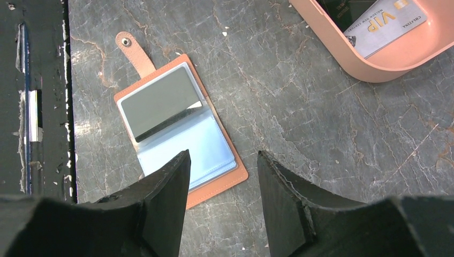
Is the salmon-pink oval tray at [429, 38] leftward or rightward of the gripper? In this image, the salmon-pink oval tray at [429, 38] sits on the gripper's right.
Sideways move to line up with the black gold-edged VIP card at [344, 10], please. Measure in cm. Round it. In the left-right direction, the black gold-edged VIP card at [344, 10] is displaced from the claw by 12 cm to the right.
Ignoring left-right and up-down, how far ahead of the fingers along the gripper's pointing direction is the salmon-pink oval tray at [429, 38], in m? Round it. Along where the gripper points, the separation between its tips and the salmon-pink oval tray at [429, 38] is 0.13 m.
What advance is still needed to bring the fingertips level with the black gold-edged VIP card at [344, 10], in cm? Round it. Projected onto the approach axis, the distance from the fingertips to the black gold-edged VIP card at [344, 10] comes to 15 cm.
